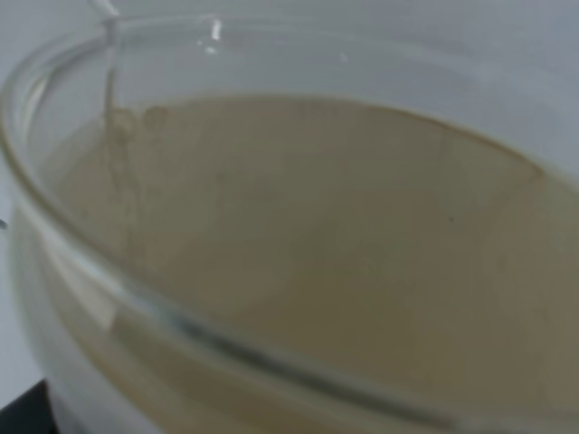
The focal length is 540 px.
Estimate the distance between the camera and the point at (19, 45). 219 millimeters
